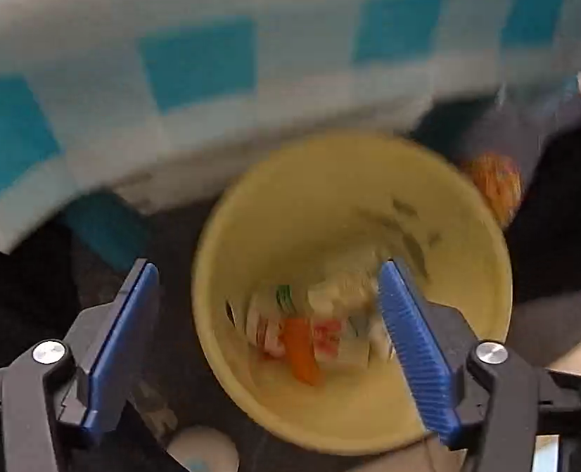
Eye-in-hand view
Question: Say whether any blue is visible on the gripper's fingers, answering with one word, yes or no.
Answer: Yes

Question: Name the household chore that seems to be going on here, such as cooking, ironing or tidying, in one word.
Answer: Tidying

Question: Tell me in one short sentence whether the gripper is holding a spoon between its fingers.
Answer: No, the gripper isn't holding a spoon.

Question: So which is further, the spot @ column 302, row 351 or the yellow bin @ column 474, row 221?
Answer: The spot @ column 302, row 351

